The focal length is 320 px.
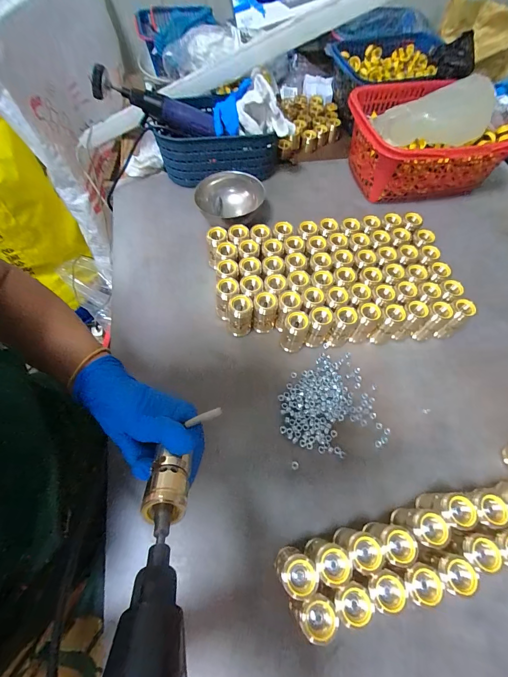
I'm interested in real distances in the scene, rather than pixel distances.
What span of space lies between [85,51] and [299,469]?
0.926m

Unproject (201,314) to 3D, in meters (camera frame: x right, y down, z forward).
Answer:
(-0.077, -0.035, 0.458)

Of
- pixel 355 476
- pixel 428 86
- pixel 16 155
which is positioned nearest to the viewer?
pixel 355 476

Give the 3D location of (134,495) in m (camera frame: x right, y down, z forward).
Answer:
(-0.132, 0.173, 0.348)

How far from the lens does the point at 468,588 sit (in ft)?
0.893

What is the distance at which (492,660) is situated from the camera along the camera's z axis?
299mm

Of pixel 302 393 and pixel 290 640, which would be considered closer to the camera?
pixel 290 640

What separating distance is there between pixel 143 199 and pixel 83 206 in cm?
28.8

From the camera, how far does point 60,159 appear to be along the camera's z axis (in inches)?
26.39

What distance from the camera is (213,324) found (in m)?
0.453

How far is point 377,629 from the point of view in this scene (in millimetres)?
304

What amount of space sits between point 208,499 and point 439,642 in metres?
0.260

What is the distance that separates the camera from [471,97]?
463 millimetres

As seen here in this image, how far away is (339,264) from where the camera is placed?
0.438m

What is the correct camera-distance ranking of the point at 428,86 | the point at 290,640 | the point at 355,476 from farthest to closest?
the point at 428,86
the point at 355,476
the point at 290,640

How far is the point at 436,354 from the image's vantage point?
1.457 ft

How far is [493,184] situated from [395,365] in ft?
1.584

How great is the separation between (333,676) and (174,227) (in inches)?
23.33

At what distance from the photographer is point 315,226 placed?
471mm

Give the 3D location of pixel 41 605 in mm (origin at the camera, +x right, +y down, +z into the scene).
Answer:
(-194, 243, 287)

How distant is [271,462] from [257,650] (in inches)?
6.41

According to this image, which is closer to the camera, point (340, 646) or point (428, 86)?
point (340, 646)

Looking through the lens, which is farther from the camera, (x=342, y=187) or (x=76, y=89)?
(x=76, y=89)
